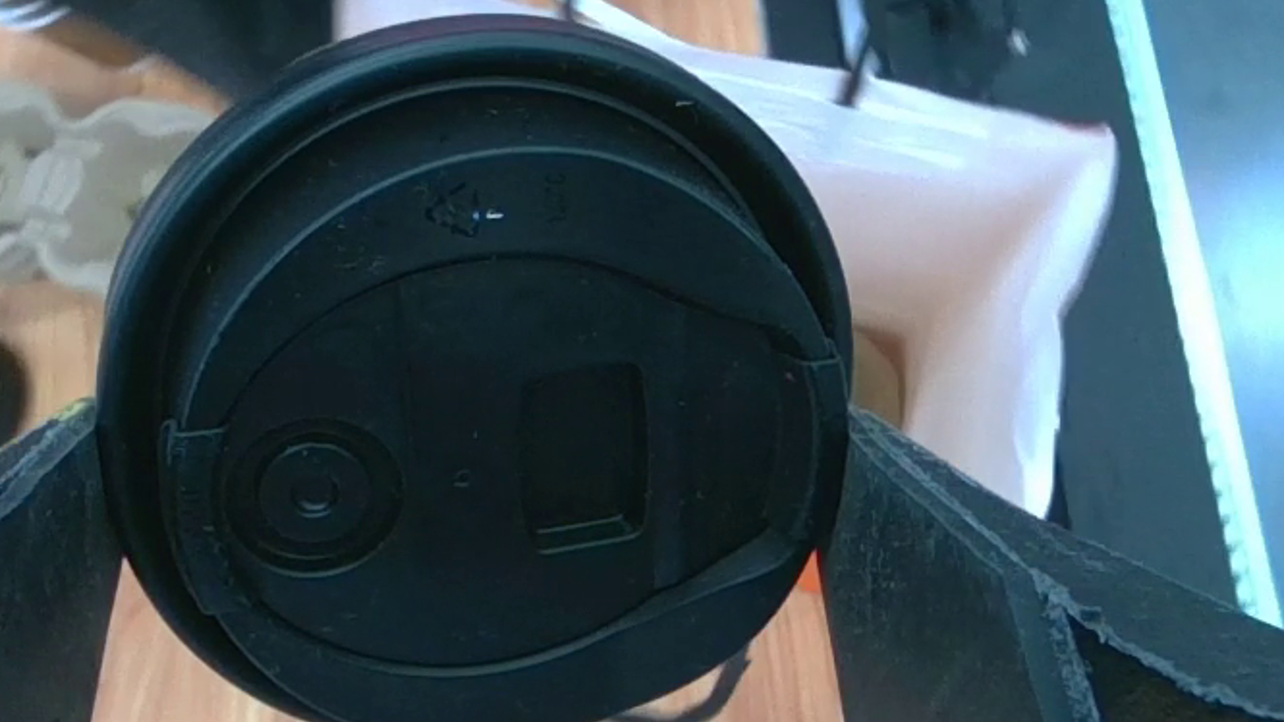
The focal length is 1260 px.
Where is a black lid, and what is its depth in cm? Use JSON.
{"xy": [479, 377], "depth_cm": 12.8}
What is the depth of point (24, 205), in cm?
67.2
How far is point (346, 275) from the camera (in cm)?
12.0
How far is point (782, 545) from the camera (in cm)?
14.1
